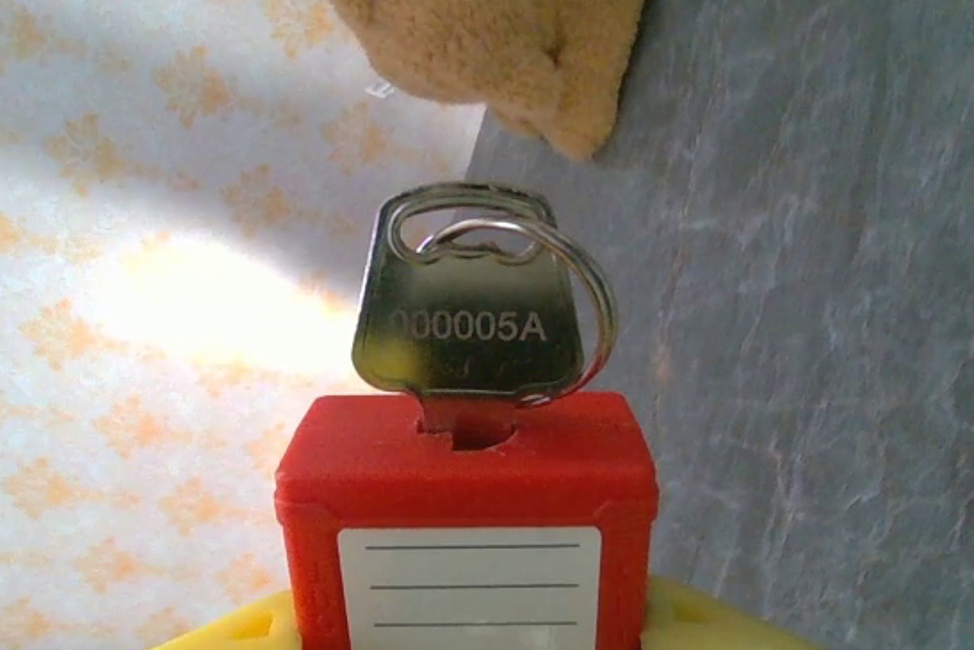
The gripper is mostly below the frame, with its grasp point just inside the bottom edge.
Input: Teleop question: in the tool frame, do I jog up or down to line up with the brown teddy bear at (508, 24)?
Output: up
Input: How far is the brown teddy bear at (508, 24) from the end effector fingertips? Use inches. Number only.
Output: 12.0
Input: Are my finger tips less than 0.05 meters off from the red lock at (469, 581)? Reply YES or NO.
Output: YES
